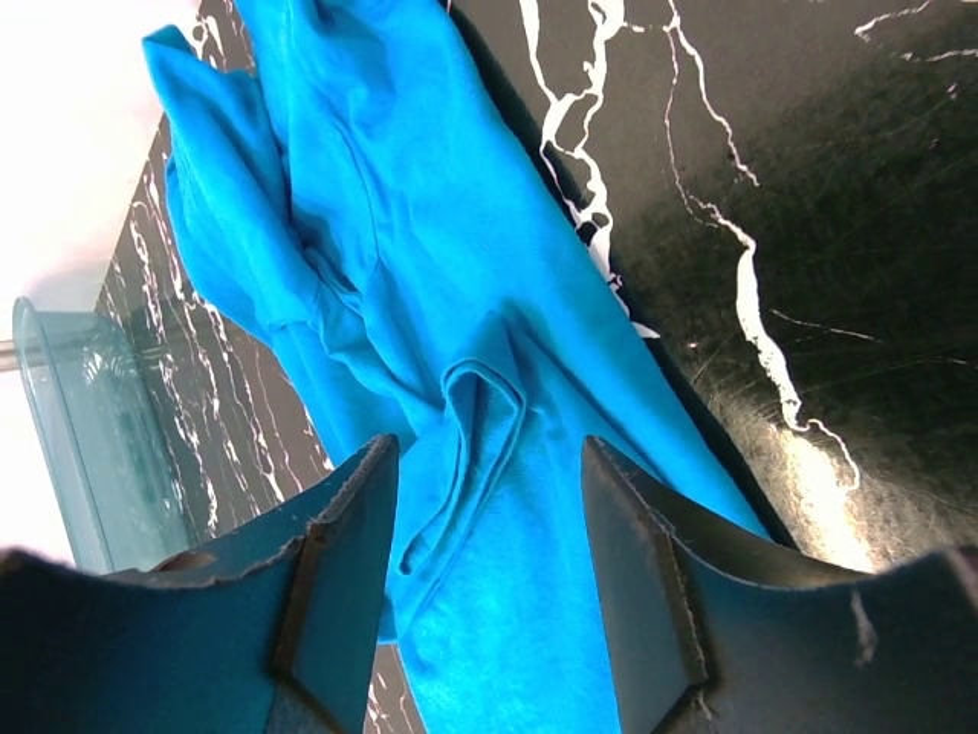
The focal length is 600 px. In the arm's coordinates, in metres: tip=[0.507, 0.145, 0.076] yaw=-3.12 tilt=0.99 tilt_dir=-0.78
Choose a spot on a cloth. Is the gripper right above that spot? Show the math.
Cloth: at (361, 213)
Where the gripper would land: (603, 412)
Gap right in the picture ≈ -0.126 m
Gap up in the picture ≈ 0.062 m
Picture right, in the arm's axes = (cos(yaw), sin(yaw)) = (cos(-3.12), sin(-3.12)) = (-1.000, -0.022)
Picture up, in the arm's axes = (-sin(yaw), cos(yaw)) = (0.022, -1.000)
Move = gap right * picture right + gap up * picture up = -0.126 * (-1.000, -0.022) + 0.062 * (0.022, -1.000) = (0.127, -0.059) m
New position = tip + move = (0.507, 0.145) + (0.127, -0.059) = (0.634, 0.086) m
Distance to move = sqrt(0.127^2 + (-0.059)^2) = 0.140 m
Lined up (within 0.02 m)? 0.140 >= 0.02, so no
